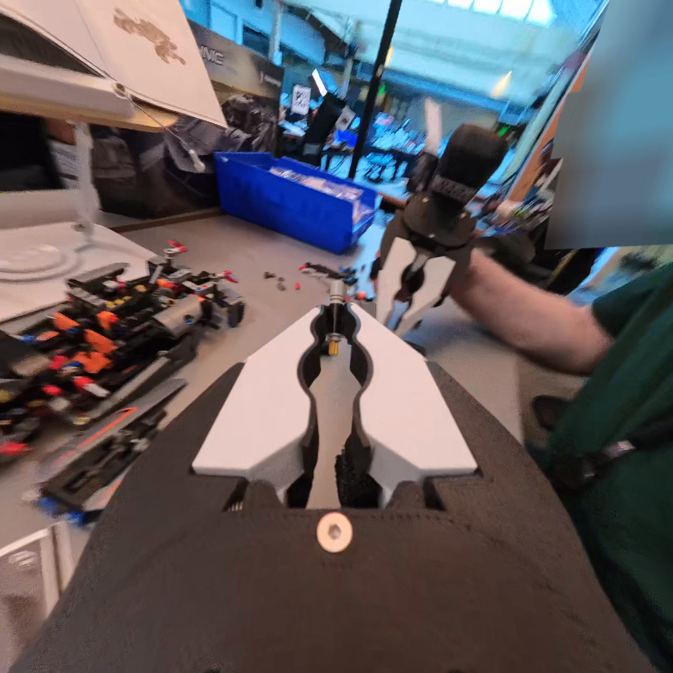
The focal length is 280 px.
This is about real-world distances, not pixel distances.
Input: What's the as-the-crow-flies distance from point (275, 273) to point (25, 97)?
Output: 27.6 centimeters.
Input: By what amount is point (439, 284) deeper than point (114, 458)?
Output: 10.4 centimeters.
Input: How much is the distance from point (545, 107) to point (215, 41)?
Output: 647.3 centimeters.
